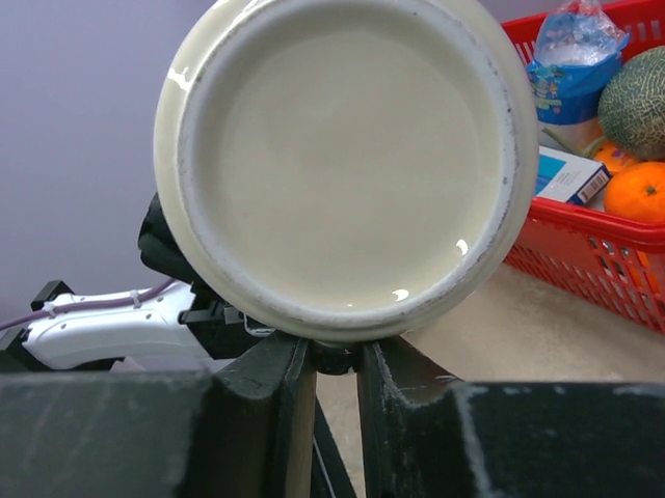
How far does the camera sit from point (192, 312)? Roughly is fine. Answer: 34 cm
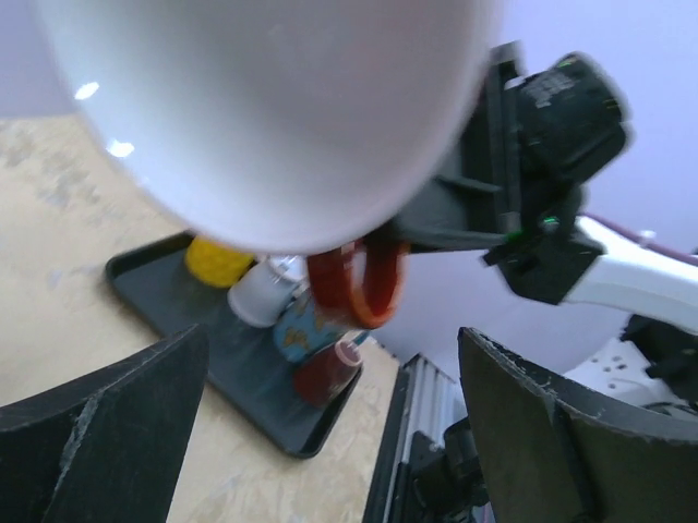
How far does the camera sit from point (190, 154)? Roughly is fine. Answer: 14 cm
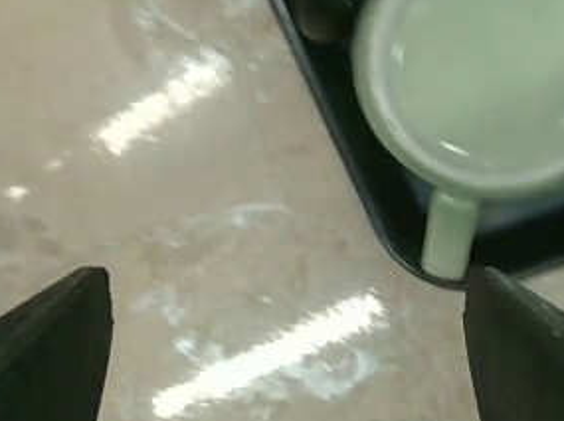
How far does the camera sit from point (92, 12)? Roughly is fine. Answer: 34 cm
